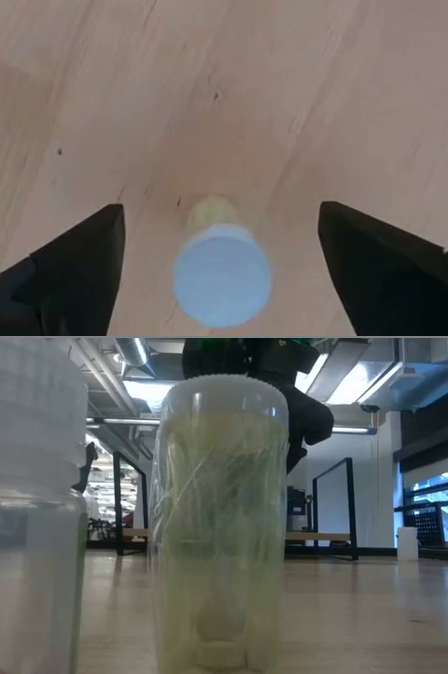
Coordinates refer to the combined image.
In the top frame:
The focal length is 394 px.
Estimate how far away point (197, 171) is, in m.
0.165
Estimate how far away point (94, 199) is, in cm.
16.8
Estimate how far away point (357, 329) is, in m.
0.089
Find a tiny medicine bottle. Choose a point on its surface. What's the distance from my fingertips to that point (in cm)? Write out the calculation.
Where the fingertips would meet: pixel (223, 220), depth ≈ 10.9 cm
Tiny medicine bottle: pixel (222, 268), depth ≈ 10.4 cm
Ahead = object depth - fingertip depth = 10.4 - 10.9 = -0.5 cm
Right of the fingertips ≈ -0.1 cm
Down from the fingertips ≈ 1.2 cm
Distance = sqrt(ahead^2 + right^2 + down^2) = sqrt((-0.5)^2 + (-0.1)^2 + 1.2^2) = 1.3 cm
